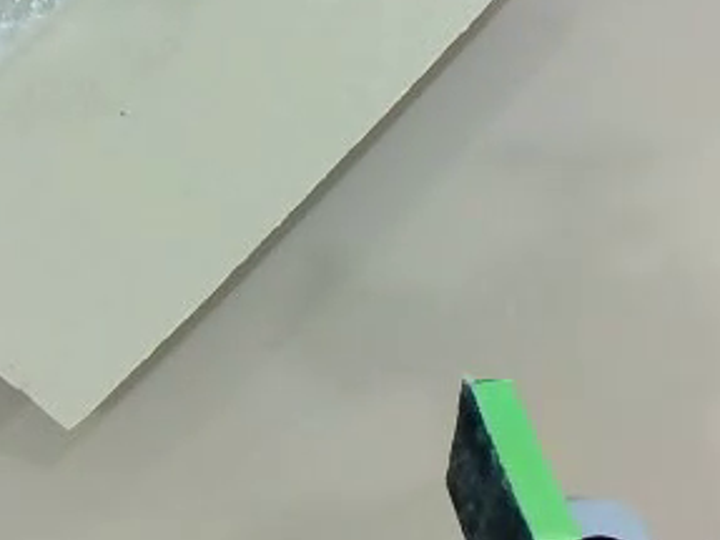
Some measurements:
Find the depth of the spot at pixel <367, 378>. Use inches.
16.4 inches.

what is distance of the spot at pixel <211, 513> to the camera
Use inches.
15.6 inches.

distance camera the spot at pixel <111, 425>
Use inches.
15.1 inches.

